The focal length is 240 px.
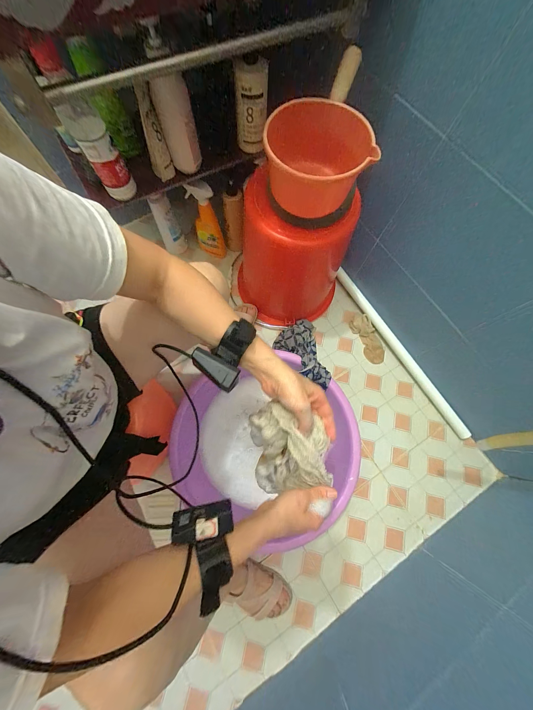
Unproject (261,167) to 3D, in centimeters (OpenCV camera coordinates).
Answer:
(-1.3, -52.3, 67.0)

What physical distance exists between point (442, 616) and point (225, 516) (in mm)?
604

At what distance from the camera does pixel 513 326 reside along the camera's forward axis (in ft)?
2.013

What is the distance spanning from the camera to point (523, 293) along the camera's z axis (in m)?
0.567

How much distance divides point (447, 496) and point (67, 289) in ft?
3.225

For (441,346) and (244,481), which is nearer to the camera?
(244,481)

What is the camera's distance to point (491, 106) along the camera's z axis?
401mm

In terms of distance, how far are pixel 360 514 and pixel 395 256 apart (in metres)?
0.759

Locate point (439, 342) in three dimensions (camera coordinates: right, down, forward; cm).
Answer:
(54.4, -3.9, 75.8)

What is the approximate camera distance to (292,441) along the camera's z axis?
0.343 m

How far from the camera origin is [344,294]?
90.7cm

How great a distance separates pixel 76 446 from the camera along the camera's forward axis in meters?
0.266

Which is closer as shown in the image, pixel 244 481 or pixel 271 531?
pixel 271 531

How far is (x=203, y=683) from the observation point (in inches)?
23.00

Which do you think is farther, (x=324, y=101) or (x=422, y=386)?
(x=422, y=386)

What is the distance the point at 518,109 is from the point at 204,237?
76.4 centimetres

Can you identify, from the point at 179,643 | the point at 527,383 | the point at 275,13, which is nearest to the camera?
the point at 179,643

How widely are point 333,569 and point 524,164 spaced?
0.997 m

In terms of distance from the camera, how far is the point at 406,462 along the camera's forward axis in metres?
0.740

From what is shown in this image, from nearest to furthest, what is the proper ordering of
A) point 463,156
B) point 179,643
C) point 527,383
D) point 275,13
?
point 179,643, point 275,13, point 463,156, point 527,383

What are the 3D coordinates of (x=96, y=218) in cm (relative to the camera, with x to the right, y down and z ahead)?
(-15.8, -12.7, 22.4)

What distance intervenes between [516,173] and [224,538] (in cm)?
79.9

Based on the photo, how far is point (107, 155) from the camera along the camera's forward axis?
0.475m
